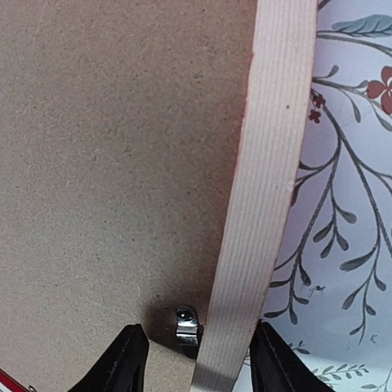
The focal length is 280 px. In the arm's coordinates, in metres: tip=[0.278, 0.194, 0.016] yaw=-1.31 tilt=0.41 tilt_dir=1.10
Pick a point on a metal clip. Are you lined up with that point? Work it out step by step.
Metal clip: pixel (186, 320)
Spot straight below the gripper: (196, 337)
Offset right in the picture ≈ -0.007 m
Offset up in the picture ≈ 0.000 m
Picture right, in the arm's axes = (cos(yaw), sin(yaw)) = (cos(-1.31), sin(-1.31)) = (0.258, -0.966)
Picture up, in the arm's axes = (-sin(yaw), cos(yaw)) = (0.966, 0.258)
Move = offset right × picture right + offset up × picture up = -0.007 × (0.258, -0.966) + 0.000 × (0.966, 0.258) = (-0.002, 0.007) m
Goal = tip + move = (0.278, 0.194) + (-0.002, 0.007) = (0.276, 0.201) m
Distance to move = √((-0.002)² + 0.007²) = 0.007 m
Lined up (within 0.02 m)? 0.007 < 0.02, so yes
